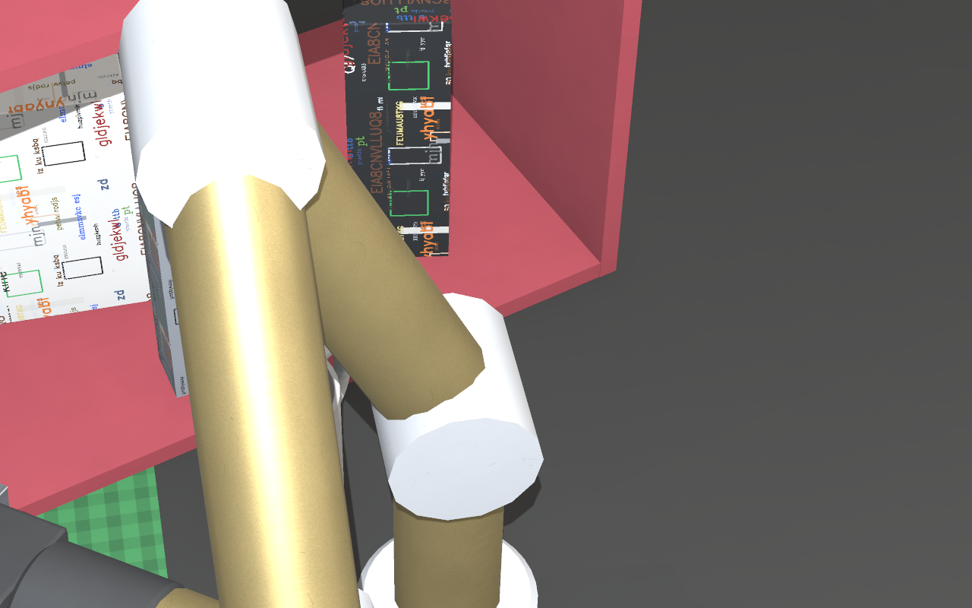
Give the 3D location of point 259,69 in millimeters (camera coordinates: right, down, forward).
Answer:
(-89, -92, 829)

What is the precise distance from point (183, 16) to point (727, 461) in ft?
1.744

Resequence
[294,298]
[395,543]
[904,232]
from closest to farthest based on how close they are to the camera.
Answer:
[294,298] → [395,543] → [904,232]

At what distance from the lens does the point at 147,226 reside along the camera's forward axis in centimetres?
118.1

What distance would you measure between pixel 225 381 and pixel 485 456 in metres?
0.190

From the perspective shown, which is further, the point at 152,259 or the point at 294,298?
the point at 152,259

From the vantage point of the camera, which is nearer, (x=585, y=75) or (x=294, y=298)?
(x=294, y=298)

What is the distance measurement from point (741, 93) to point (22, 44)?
2.062 ft

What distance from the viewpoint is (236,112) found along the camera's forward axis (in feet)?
2.675

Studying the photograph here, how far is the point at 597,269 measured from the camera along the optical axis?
4.434 ft

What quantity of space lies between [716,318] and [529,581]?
0.265 metres

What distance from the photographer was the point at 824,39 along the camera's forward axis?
1.531 meters

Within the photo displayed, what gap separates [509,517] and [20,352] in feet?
1.047

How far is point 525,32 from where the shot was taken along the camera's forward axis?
1322 mm

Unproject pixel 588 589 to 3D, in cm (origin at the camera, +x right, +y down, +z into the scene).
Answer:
(5.8, 16.1, 119.0)

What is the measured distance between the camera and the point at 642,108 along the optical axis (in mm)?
1474

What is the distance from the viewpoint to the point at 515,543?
1211mm

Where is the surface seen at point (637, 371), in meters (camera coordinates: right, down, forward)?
(0.094, 0.042, 1.304)

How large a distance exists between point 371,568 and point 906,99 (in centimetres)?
57.0

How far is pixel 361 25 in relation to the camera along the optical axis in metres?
1.209

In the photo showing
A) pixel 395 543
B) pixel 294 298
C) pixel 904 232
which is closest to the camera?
pixel 294 298

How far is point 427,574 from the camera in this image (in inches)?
42.81
